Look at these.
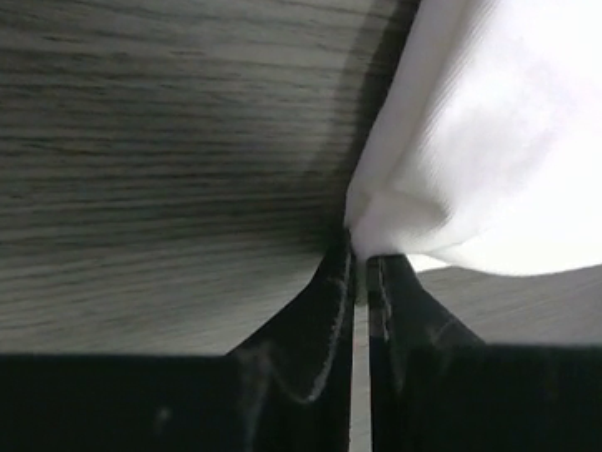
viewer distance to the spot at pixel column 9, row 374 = 0.036 metres
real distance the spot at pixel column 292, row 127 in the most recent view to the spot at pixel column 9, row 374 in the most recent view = 0.090 metres
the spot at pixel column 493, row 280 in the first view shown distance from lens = 0.221 metres
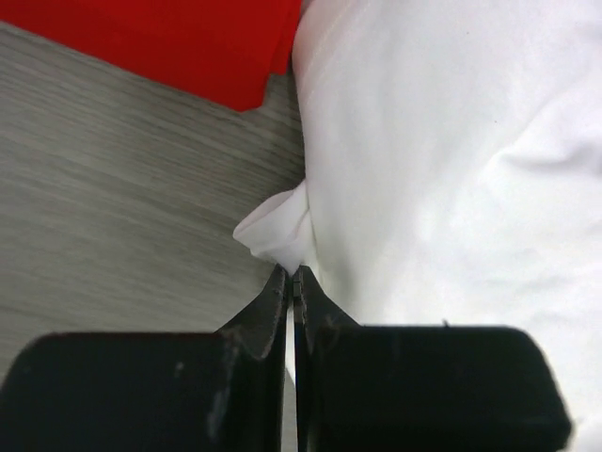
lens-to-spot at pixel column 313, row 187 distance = 0.158 metres
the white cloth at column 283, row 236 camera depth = 0.155 metres
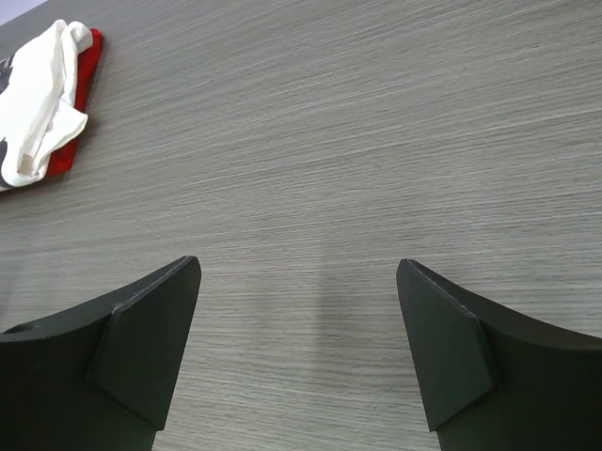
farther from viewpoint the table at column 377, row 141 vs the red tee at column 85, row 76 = The red tee
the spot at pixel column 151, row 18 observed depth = 0.460 metres
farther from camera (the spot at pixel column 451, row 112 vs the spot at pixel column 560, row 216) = The spot at pixel column 451, row 112
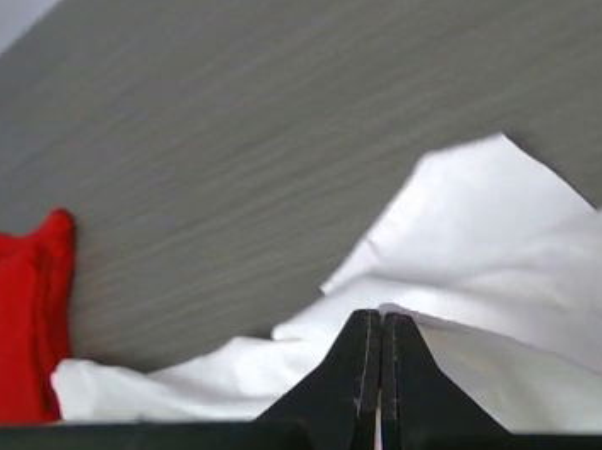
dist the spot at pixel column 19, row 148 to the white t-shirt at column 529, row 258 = 0.675 metres
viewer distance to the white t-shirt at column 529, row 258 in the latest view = 0.371 metres
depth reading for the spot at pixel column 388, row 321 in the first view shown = 0.095 metres
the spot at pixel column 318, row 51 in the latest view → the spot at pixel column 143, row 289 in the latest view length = 0.286 metres
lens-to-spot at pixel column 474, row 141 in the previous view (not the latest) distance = 0.236 metres
